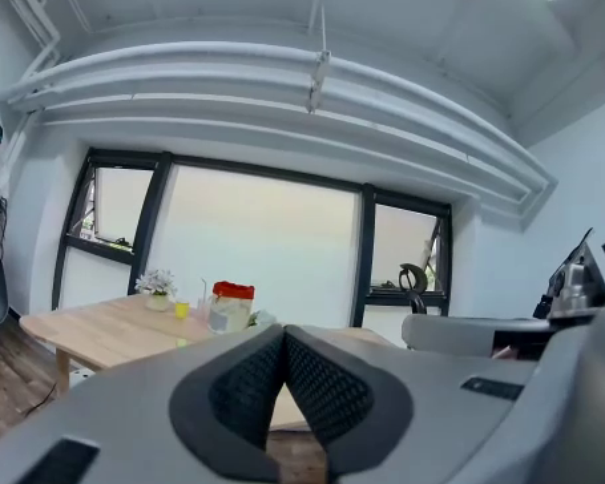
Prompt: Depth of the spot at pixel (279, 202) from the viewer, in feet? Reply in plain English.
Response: The distance between the camera and the spot at pixel (279, 202) comes out to 5.0 feet.

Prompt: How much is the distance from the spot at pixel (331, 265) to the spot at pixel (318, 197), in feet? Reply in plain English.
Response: The real-world distance between the spot at pixel (331, 265) and the spot at pixel (318, 197) is approximately 1.8 feet.

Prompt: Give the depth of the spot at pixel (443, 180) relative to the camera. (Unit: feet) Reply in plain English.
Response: The distance between the lens and the spot at pixel (443, 180) is 4.7 feet.

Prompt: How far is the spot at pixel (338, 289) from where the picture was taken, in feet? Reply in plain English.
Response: The estimated depth of the spot at pixel (338, 289) from the camera is 5.0 feet.

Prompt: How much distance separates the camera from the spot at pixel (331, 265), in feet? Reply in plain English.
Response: Seen from the camera, the spot at pixel (331, 265) lies at a depth of 5.0 feet.

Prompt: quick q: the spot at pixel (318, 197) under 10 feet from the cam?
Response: yep

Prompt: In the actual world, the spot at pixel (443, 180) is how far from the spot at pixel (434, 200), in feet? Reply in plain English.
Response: The Euclidean distance from the spot at pixel (443, 180) to the spot at pixel (434, 200) measures 1.0 feet.

